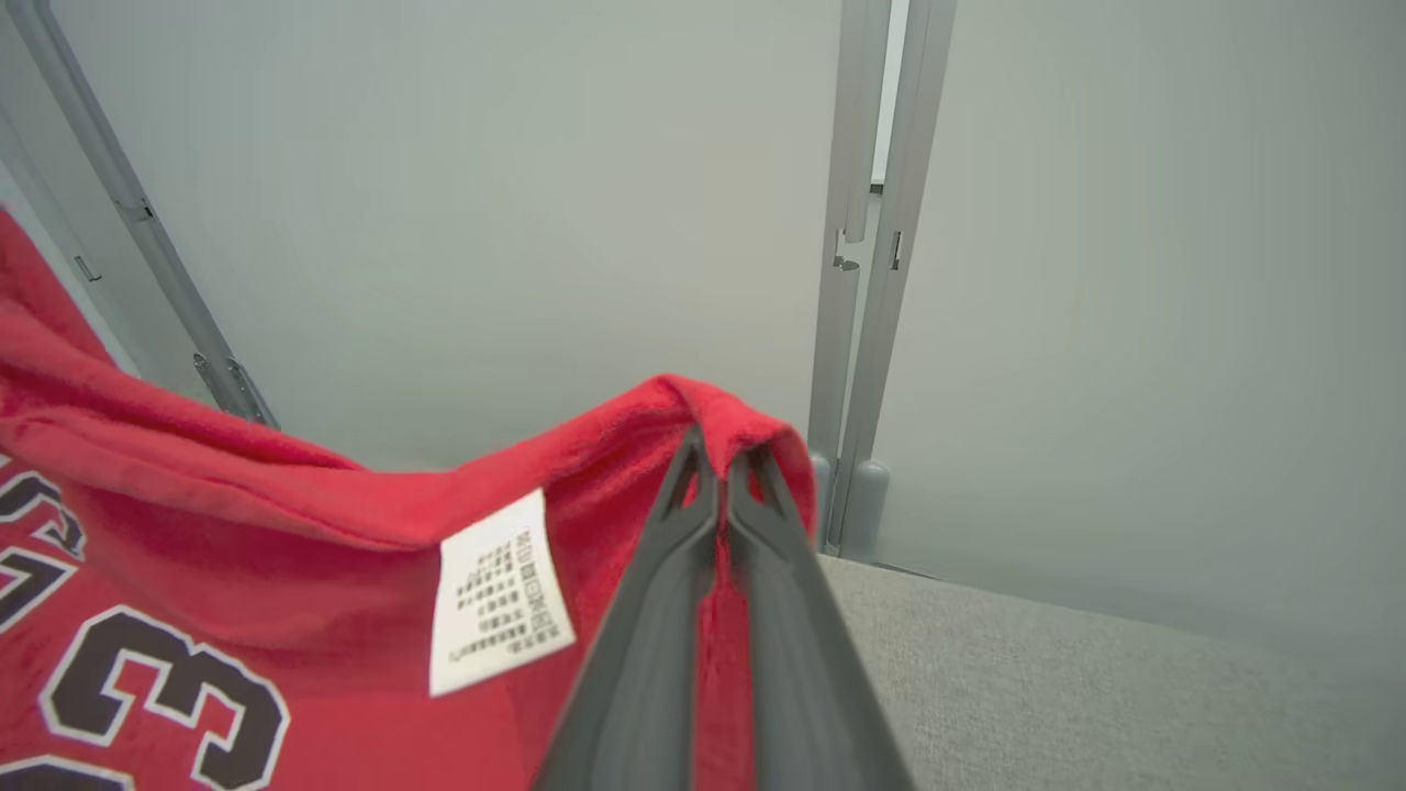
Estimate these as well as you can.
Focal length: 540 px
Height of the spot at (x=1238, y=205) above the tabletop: 198 millimeters.
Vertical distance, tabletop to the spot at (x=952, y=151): 218 millimeters.
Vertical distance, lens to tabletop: 275 millimeters.
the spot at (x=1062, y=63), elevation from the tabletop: 286 millimeters.
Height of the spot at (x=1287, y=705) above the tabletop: 0 millimeters.
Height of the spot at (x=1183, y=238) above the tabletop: 168 millimeters.
